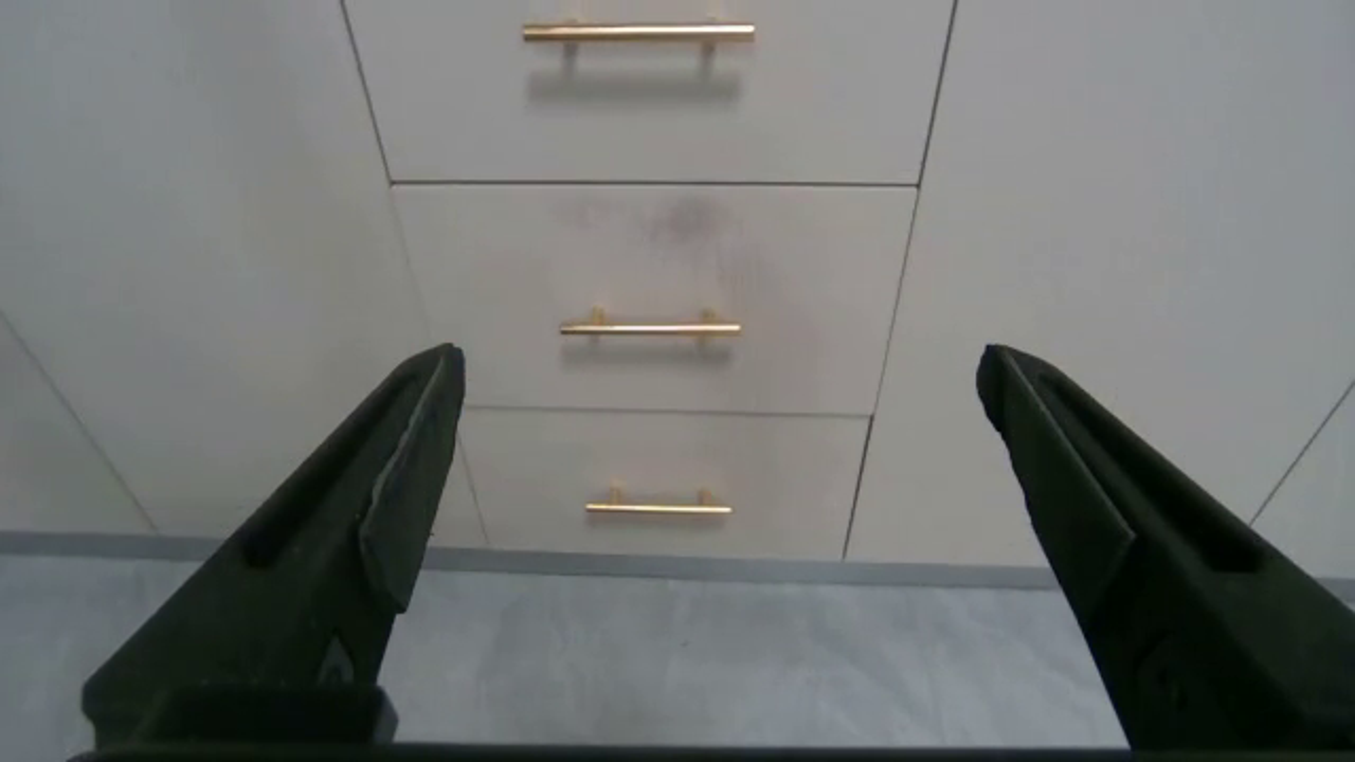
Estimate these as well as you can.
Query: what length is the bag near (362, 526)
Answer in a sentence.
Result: I don't see any bag in this image.
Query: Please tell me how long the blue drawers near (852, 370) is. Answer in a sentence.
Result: I'd need a view that shows the blue drawers, and this one doesn't.
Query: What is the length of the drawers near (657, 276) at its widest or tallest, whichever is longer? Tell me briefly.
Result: About 39.9 centimetres, I think.
